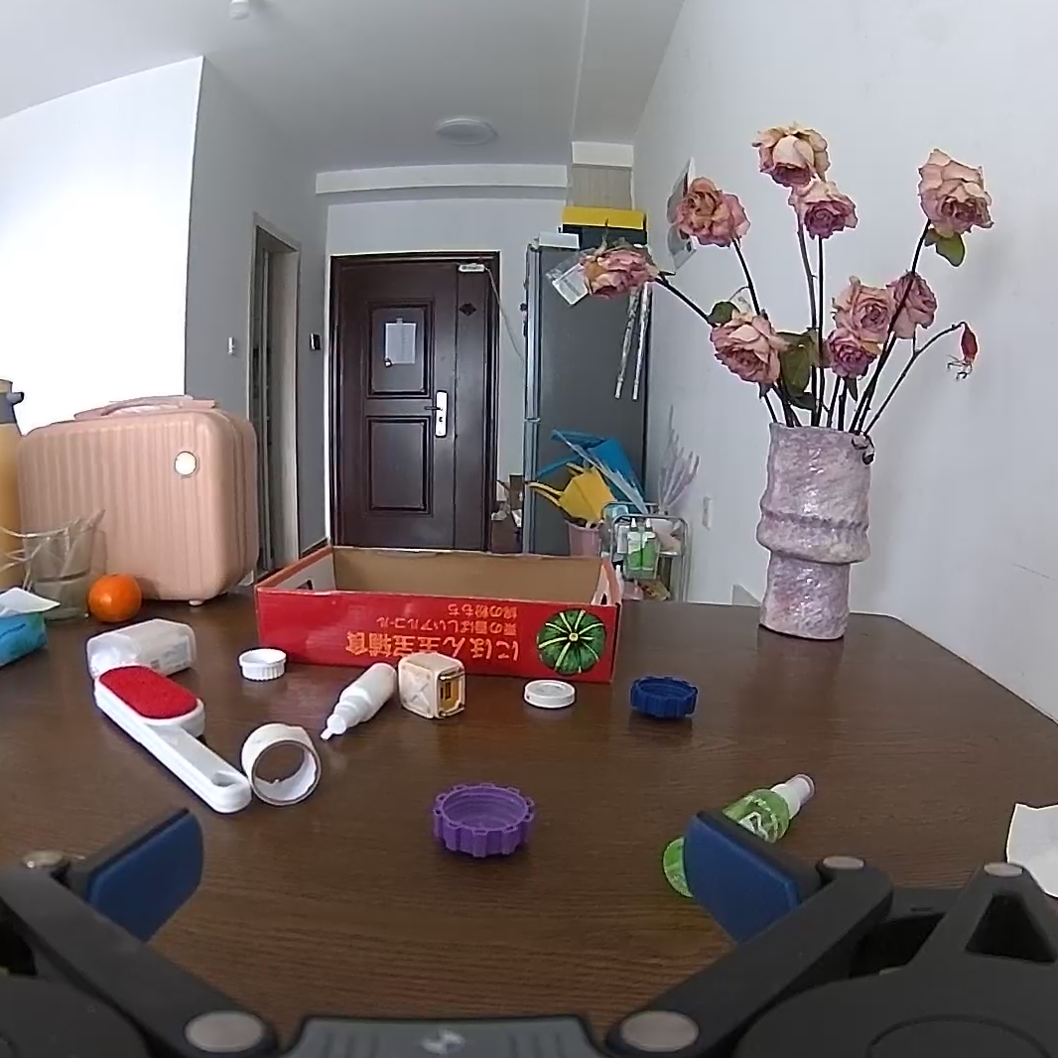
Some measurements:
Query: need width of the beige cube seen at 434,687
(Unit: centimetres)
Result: approximately 5.1 cm
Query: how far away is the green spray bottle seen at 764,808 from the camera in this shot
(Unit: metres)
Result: approximately 0.368 m
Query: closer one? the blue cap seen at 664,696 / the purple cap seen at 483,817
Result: the purple cap
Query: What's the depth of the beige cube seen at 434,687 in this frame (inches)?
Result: approximately 21.5 in
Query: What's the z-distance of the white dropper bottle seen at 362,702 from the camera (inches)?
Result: approximately 21.1 in
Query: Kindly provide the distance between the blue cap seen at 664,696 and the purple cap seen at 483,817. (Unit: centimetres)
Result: approximately 22.7 cm
